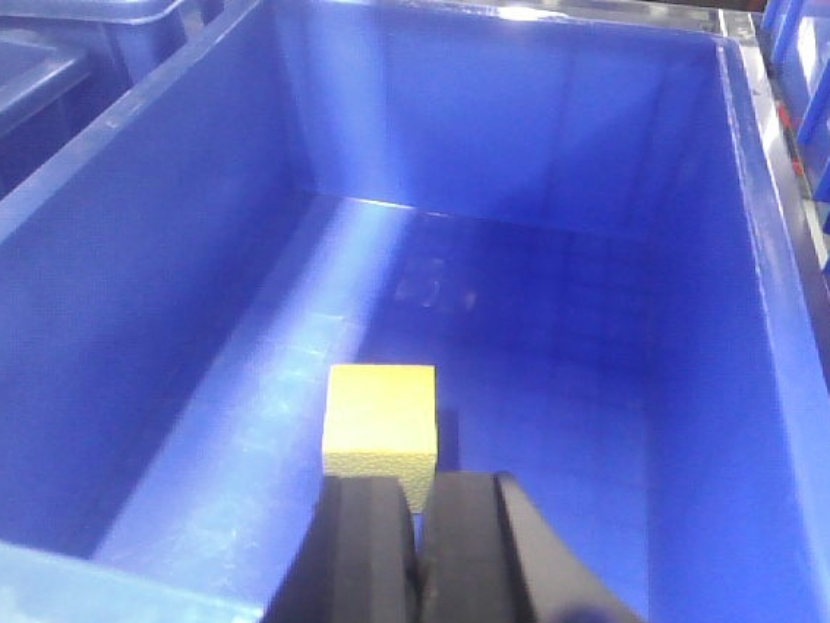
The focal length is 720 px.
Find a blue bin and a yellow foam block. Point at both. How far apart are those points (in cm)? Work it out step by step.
Blue bin: at (126, 292), depth ~ 39.6 cm
Yellow foam block: at (378, 417), depth ~ 36.9 cm
Offset in the image plane ~ 15.3 cm
Depth offset = 39.6 - 36.9 = 2.7 cm
Total distance = sqrt(offset in the image plane**2 + depth offset**2) = sqrt(15.3**2 + 2.7**2) = 15.5 cm
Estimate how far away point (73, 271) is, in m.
0.35
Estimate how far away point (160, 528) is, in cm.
38.0
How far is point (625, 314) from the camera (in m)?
0.52
